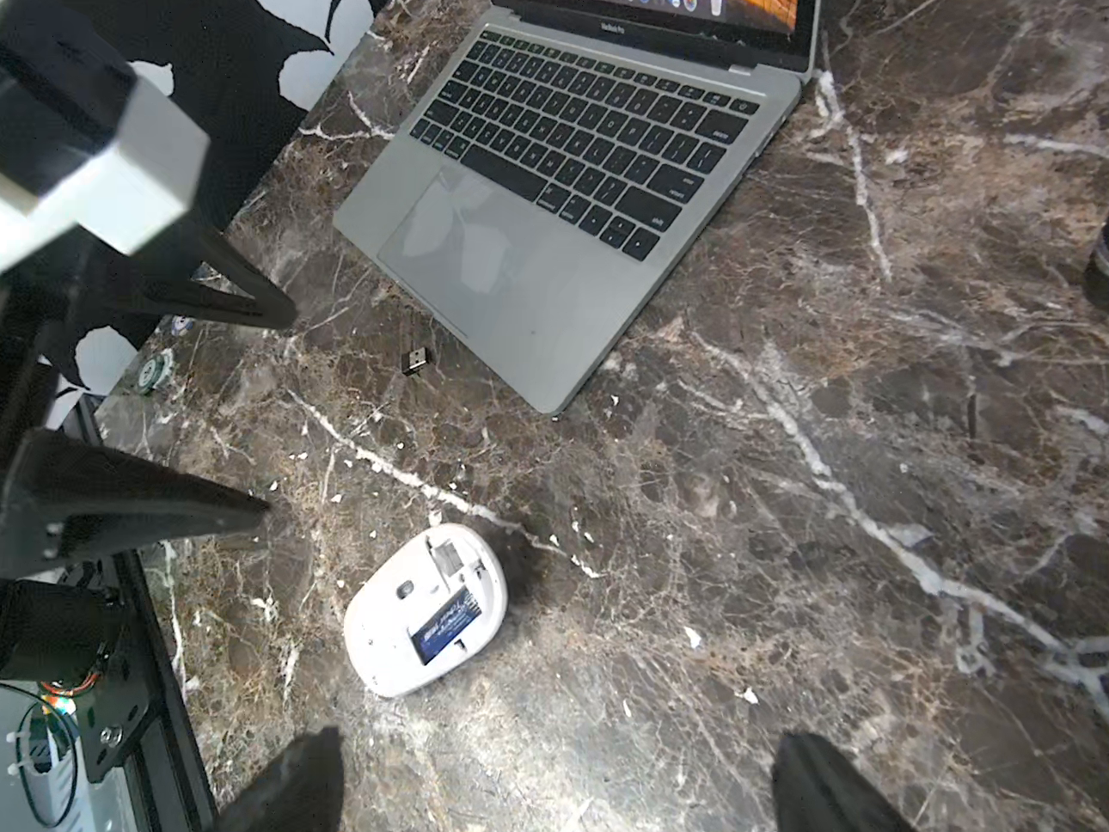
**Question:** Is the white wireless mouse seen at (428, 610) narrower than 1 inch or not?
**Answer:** No

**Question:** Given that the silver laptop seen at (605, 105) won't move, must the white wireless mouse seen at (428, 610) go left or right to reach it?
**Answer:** Right

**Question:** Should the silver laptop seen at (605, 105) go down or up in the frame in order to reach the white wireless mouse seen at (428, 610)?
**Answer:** Down

